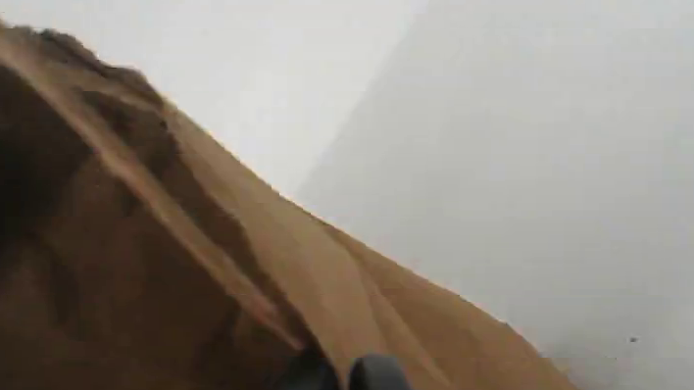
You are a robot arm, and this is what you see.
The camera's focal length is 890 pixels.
1. Which of point x=551, y=100 or point x=252, y=27 is the shorter distance from the camera?
It looks like point x=551, y=100 is nearer.
2. Please report the distance between the lens and point x=138, y=60. Report lengths in mm.
It's about 621 millimeters away.
3. What is the distance between point x=252, y=27 and point x=551, y=100, measured point to point? Report lengths in mm.
Looks like 215 millimeters.
